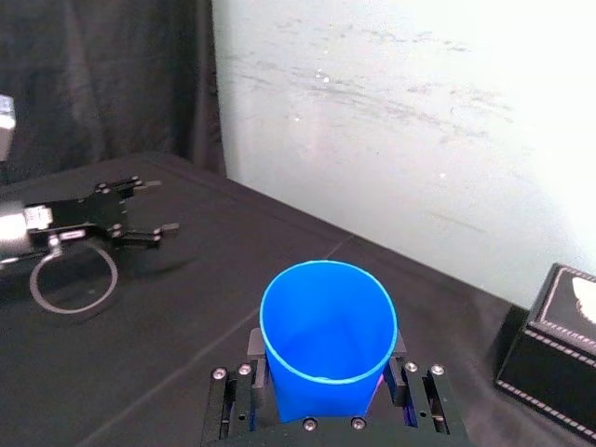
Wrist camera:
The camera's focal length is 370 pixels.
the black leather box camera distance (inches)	12.9
